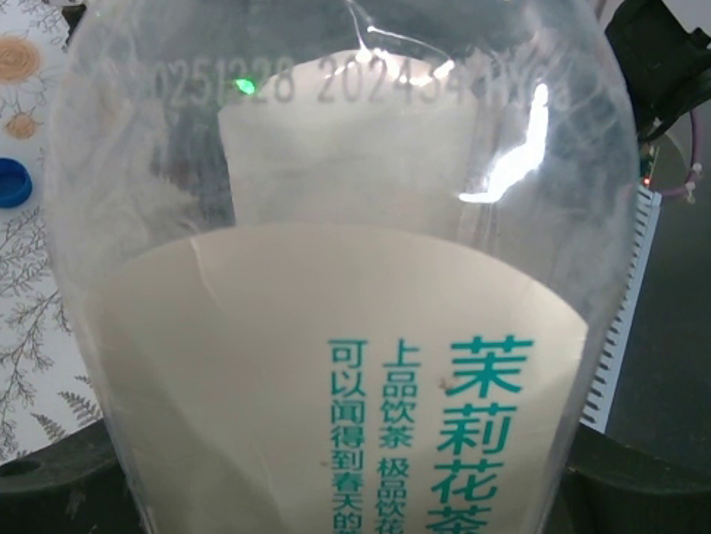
Q1. Distance of the spot at (235, 180) from the lens? (Unit: cm)
A1. ~5.4 centimetres.

Q2. Quick one: the spot at (695, 175) or the spot at (81, 214), which is farther out from the camera?
A2. The spot at (695, 175).

Q3. What depth does the camera see the spot at (579, 99) at? (Unit: cm)
A3. ~6.3 centimetres.

Q4. From where this photo was taken, how far away is the spot at (385, 525)? (Unit: cm)
A4. ~6.5 centimetres.

Q5. how far away is the spot at (385, 525) from the spot at (81, 214)
(Unit: cm)
A5. ~4.9 centimetres.

